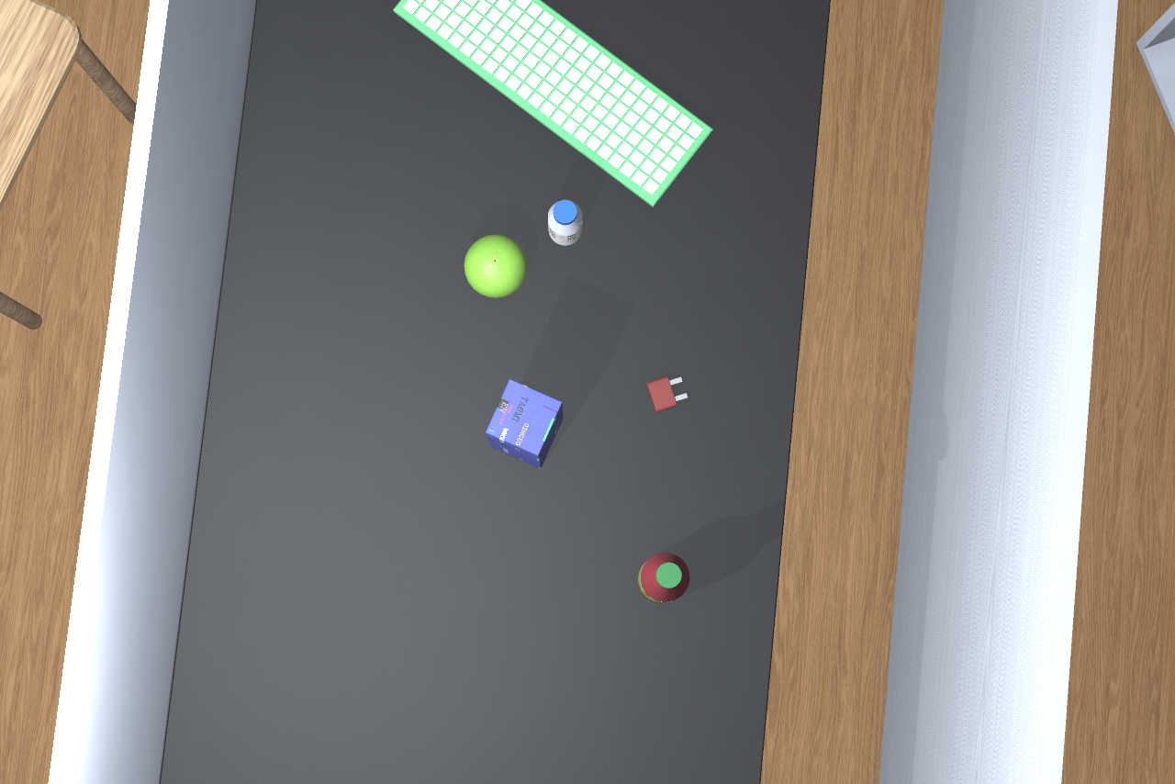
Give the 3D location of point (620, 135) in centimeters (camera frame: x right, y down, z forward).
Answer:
(4.3, -33.7, 266.9)

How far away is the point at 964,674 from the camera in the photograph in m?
2.647

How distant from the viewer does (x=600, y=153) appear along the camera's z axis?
2.664 m

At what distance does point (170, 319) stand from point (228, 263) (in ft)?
0.962

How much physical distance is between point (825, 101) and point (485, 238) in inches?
38.80

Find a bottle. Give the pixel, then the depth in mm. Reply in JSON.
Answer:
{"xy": [663, 577], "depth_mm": 2387}

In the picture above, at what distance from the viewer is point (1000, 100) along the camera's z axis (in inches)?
110.41

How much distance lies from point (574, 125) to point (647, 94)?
10.6cm

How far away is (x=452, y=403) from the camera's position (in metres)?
2.641

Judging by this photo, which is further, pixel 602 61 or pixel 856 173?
pixel 856 173

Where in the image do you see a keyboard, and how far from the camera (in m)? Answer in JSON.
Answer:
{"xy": [567, 85], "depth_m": 2.675}

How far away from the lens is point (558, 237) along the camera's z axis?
2.620 meters

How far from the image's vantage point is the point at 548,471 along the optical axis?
2.632 metres

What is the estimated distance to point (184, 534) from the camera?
8.525ft

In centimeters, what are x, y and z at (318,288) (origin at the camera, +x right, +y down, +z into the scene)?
(-35.3, -13.5, 265.8)

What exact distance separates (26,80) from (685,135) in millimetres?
972

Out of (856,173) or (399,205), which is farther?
(856,173)

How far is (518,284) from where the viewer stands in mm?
2610

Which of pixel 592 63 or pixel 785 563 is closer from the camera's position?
pixel 592 63
